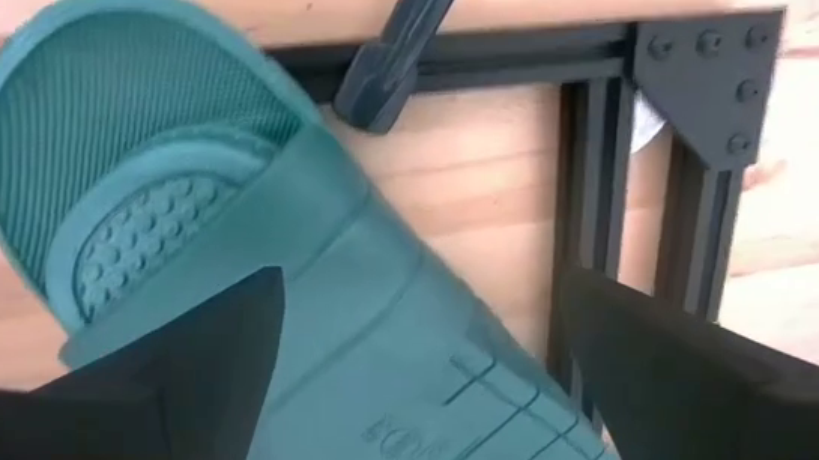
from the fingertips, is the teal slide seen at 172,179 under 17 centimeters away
yes

